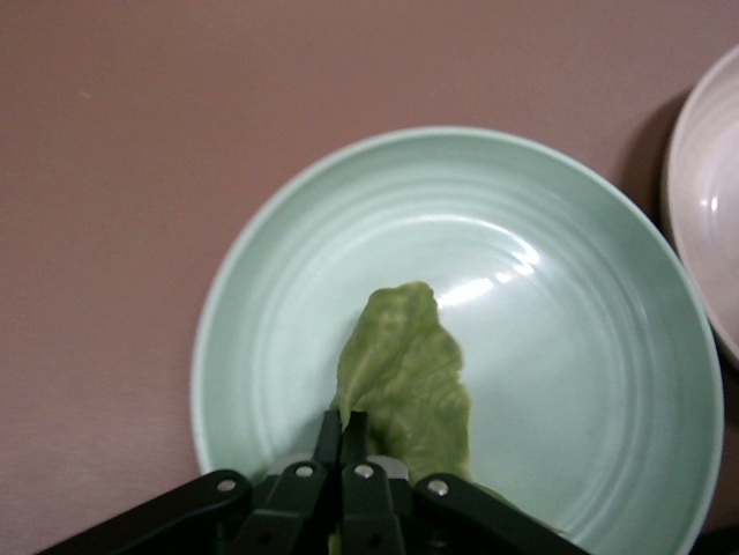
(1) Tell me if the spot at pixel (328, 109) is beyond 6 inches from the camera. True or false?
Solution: true
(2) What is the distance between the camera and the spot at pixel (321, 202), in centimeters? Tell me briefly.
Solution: The spot at pixel (321, 202) sits 18.2 centimeters from the camera.
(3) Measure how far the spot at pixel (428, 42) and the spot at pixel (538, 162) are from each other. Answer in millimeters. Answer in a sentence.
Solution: The spot at pixel (538, 162) lies at a distance from the spot at pixel (428, 42) of about 90 millimeters.
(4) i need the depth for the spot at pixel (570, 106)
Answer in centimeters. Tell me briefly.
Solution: The depth of the spot at pixel (570, 106) is 22.1 centimeters.
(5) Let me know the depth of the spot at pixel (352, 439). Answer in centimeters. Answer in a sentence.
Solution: The range from the camera to the spot at pixel (352, 439) is 14.2 centimeters.
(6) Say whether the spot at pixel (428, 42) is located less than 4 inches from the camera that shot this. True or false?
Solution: false
